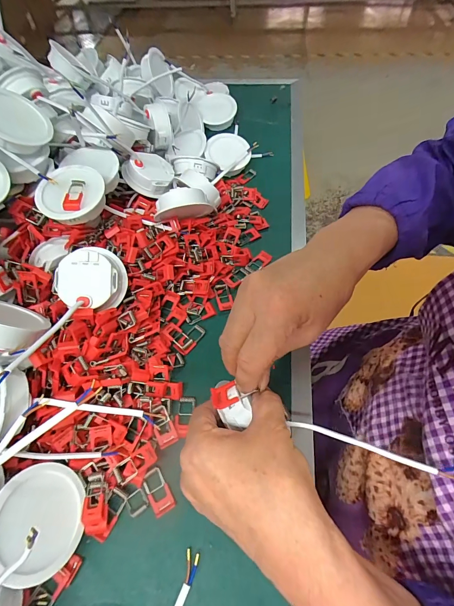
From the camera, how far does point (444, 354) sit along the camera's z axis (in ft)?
0.721

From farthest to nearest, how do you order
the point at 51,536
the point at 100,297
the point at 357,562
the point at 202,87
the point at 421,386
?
the point at 202,87 → the point at 100,297 → the point at 421,386 → the point at 51,536 → the point at 357,562

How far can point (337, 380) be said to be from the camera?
39.9cm

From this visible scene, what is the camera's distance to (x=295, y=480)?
0.171 metres

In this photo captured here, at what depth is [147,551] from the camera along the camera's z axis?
0.252 metres

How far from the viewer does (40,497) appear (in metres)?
0.237

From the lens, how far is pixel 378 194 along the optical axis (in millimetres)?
267

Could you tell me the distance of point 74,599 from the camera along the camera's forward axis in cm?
23.8

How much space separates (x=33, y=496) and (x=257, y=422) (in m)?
0.175

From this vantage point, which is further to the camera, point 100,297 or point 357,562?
point 100,297

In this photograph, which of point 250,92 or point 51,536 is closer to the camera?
point 51,536

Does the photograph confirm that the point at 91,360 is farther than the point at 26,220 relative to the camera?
No

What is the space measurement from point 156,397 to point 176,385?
0.072ft

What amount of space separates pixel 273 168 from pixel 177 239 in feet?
0.883

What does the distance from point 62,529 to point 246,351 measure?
200mm

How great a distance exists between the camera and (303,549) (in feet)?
0.505

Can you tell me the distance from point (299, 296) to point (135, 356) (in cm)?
19.6

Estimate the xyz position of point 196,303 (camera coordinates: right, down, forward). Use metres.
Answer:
(-0.036, 0.000, 0.371)

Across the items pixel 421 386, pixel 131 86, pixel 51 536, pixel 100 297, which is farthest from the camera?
pixel 131 86

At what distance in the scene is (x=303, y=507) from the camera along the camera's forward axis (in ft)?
0.535

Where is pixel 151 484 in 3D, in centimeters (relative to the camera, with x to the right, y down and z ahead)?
(-6.6, 15.7, 27.6)

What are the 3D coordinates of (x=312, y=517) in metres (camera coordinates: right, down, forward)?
(0.043, 0.109, 0.162)

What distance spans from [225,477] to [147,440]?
0.439 feet
